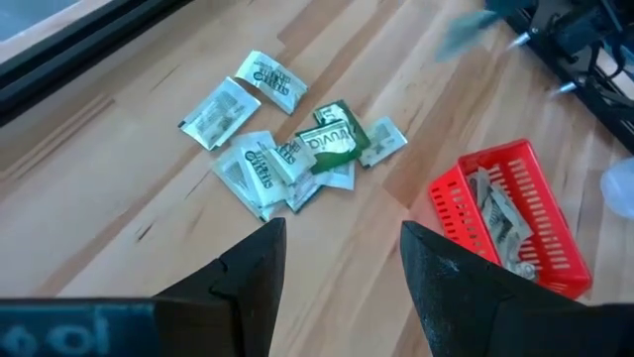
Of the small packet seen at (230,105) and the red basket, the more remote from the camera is the red basket.
